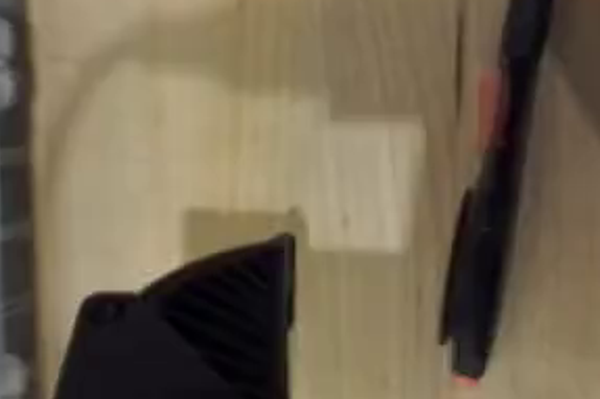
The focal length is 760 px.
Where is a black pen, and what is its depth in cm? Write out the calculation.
Position in the image: (490, 207)
Opposite edges: (481, 122), (530, 130)
Span in pixels = √((530 - 481)² + (130 - 122)²) = 50 px
Physical span ≈ 1.4 cm
Distance from the camera = focal length × physical span / span in pixels = 760 × 1.4 / 50 = 21.3 cm
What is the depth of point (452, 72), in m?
0.23
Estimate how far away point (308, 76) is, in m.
0.23
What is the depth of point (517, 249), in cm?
22.6
